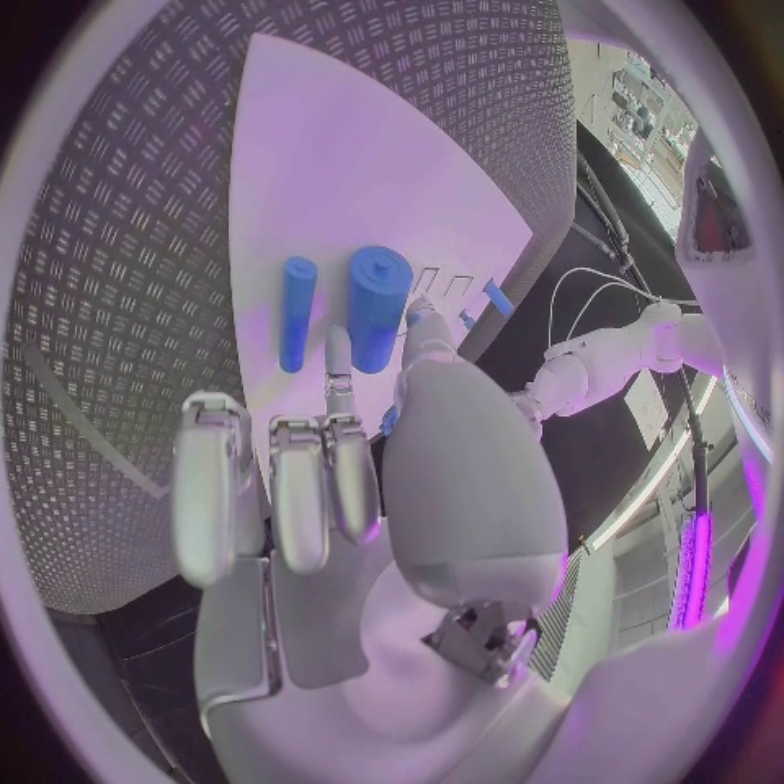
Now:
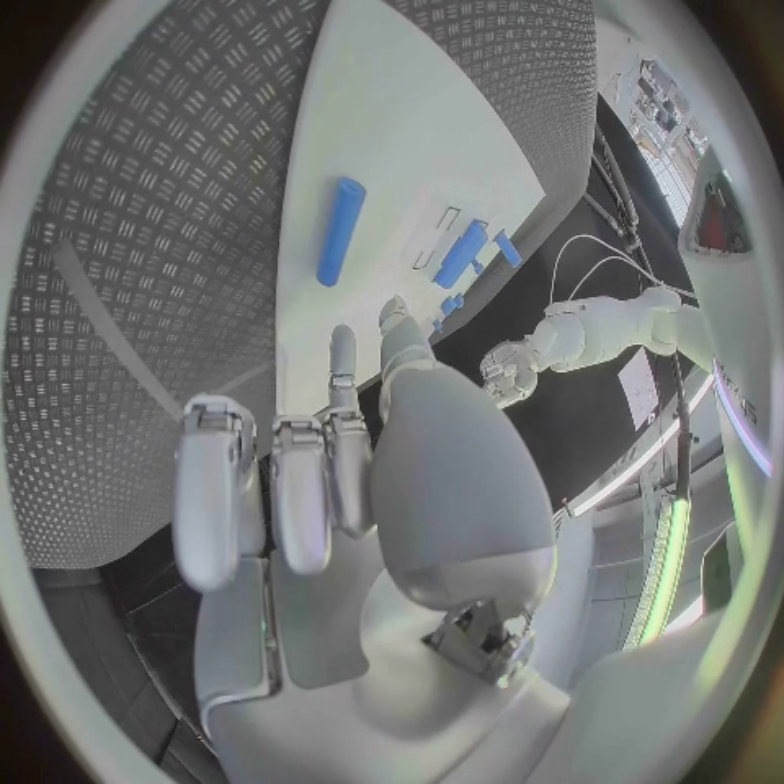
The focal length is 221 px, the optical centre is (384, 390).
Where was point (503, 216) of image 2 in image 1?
[490, 265]
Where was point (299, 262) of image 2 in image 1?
[260, 350]
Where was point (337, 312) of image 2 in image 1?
[314, 392]
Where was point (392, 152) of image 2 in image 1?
[348, 219]
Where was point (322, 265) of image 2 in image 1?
[283, 352]
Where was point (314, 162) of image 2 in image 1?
[256, 246]
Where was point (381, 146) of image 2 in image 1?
[333, 214]
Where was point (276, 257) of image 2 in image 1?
[235, 347]
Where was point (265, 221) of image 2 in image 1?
[215, 313]
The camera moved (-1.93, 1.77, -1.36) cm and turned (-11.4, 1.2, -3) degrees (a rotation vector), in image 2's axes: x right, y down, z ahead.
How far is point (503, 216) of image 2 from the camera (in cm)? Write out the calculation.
In image 1: (490, 265)
Lens distortion: too large to triangulate
Depth by eye ≈ 22.9 cm
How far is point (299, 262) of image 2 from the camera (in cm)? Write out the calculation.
In image 1: (260, 350)
Lens distortion: too large to triangulate
Depth by eye ≈ 11.5 cm
